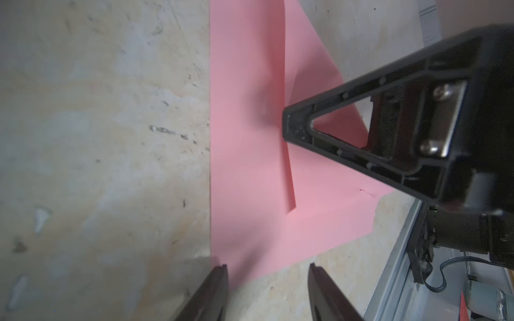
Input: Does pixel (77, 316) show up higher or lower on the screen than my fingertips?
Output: lower
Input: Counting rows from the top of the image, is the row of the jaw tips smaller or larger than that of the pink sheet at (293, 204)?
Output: larger
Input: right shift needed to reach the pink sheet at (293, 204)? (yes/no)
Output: yes
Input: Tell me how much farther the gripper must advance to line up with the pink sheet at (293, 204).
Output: 4.3 centimeters
